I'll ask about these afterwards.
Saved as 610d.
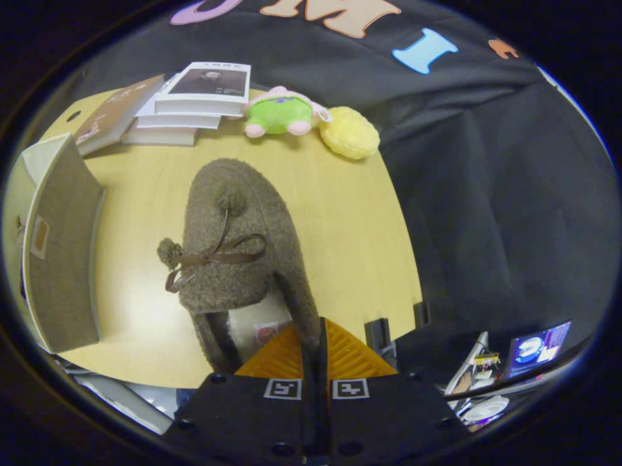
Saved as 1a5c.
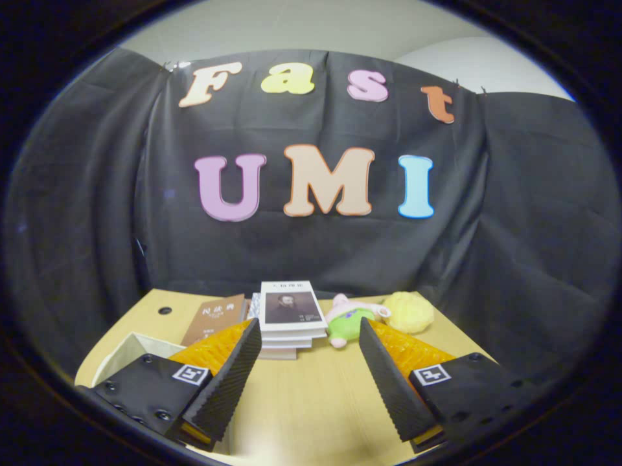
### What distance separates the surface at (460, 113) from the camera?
799 mm

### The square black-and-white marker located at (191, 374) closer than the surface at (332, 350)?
yes

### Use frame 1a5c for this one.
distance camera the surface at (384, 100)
803 mm

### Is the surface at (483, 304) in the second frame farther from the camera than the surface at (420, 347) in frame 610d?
no

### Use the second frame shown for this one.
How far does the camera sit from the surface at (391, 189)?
862 mm

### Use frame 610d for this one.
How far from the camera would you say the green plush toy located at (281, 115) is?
361 mm

